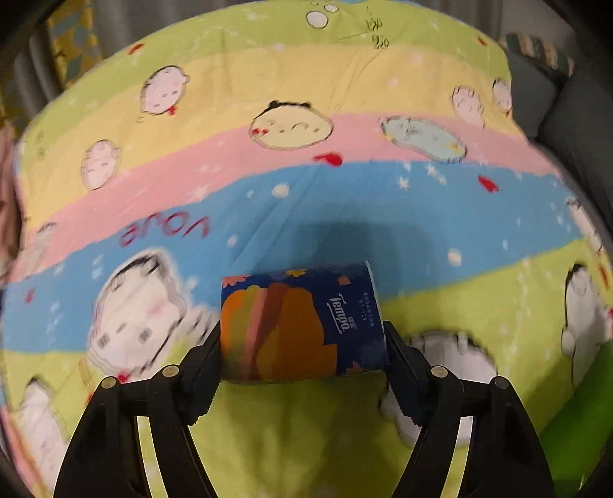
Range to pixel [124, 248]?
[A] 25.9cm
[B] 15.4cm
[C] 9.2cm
B
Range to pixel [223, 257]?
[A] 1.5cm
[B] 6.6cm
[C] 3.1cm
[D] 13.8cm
D
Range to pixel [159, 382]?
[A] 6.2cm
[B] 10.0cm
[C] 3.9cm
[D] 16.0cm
A
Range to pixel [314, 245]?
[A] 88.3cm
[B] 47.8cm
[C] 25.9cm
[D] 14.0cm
D
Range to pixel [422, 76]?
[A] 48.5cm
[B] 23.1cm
B
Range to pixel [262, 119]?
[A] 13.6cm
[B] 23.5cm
B
